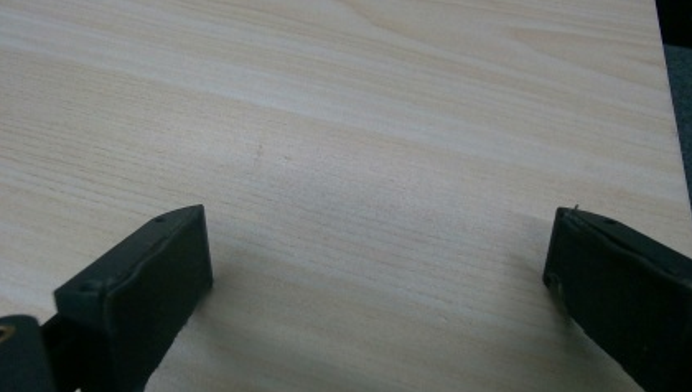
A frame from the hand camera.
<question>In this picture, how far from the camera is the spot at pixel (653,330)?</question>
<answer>2.4 inches</answer>
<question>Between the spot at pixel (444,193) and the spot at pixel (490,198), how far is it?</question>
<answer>0.6 inches</answer>
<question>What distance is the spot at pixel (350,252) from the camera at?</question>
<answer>4.2 inches</answer>
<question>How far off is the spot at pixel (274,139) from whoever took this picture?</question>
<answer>4.9 inches</answer>
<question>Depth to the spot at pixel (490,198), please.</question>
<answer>4.6 inches</answer>
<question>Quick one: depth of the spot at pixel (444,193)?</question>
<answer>4.6 inches</answer>
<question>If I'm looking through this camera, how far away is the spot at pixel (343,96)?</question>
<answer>5.3 inches</answer>
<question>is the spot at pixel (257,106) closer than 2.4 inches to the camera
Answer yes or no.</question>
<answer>no</answer>
